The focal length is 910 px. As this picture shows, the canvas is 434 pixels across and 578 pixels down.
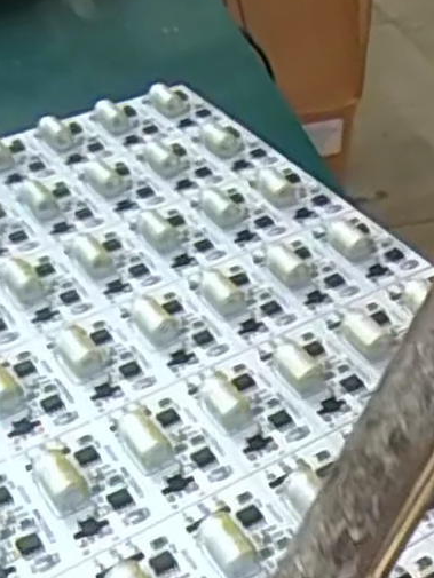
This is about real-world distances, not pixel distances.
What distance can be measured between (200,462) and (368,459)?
0.256ft

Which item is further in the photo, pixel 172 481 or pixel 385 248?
pixel 385 248

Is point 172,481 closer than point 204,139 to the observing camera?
Yes

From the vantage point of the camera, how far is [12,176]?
310 mm

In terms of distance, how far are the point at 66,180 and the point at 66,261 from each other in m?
0.05

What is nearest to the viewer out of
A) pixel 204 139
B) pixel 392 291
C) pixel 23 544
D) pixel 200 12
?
pixel 23 544

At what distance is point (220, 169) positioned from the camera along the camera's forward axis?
31.0cm

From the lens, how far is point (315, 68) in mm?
1082

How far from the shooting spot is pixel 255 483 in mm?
209

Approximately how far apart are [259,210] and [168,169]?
0.04 m

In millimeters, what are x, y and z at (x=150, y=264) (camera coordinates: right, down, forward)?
(-20, -7, 269)

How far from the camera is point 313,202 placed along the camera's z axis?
295 mm

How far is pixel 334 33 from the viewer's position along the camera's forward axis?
107.5 centimetres

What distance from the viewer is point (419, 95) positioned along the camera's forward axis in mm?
1765

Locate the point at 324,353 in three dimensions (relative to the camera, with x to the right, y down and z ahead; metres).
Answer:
(0.028, 0.017, 0.241)

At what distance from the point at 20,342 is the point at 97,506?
60mm

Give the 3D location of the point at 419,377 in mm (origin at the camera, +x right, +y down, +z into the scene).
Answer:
(32, 14, 142)

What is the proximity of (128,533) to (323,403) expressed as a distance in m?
0.06

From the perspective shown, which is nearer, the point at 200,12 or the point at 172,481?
the point at 172,481

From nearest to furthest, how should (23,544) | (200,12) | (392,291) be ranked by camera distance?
(23,544), (392,291), (200,12)

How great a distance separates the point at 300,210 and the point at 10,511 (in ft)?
0.45

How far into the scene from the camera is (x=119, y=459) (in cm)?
21.4

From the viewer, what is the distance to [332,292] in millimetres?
261
